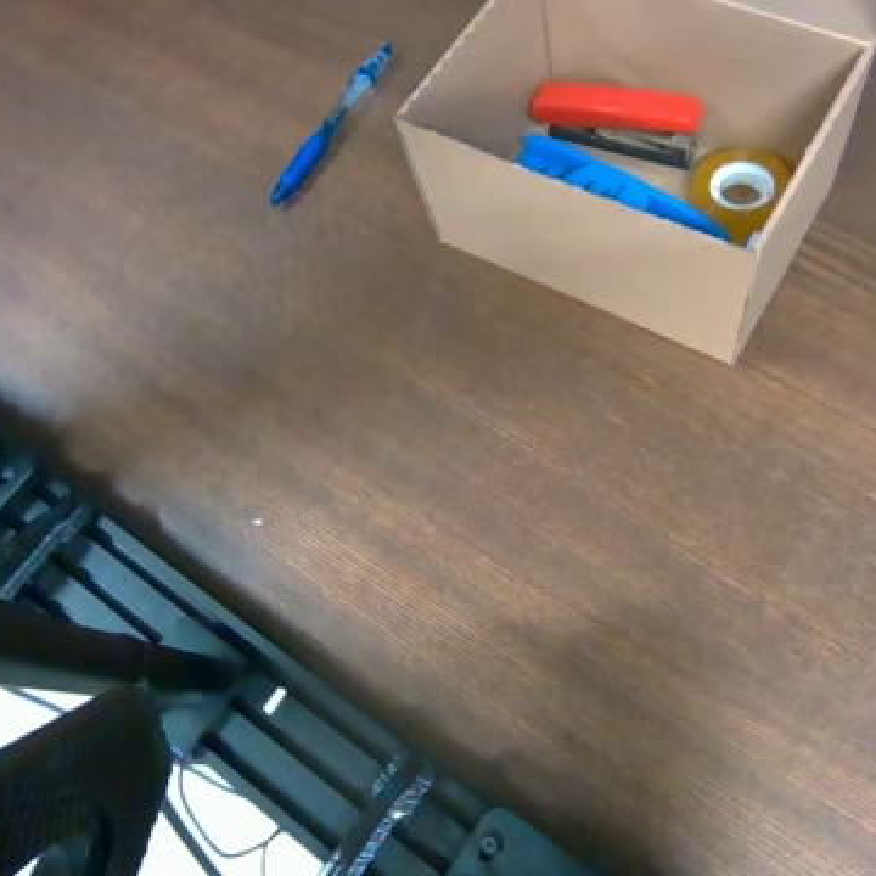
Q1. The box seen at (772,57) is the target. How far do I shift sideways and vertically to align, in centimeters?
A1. right by 11, up by 8

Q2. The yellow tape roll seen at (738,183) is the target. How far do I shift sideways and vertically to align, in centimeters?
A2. right by 11, up by 1

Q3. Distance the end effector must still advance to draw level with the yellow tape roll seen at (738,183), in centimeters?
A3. 41

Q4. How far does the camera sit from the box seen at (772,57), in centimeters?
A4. 40

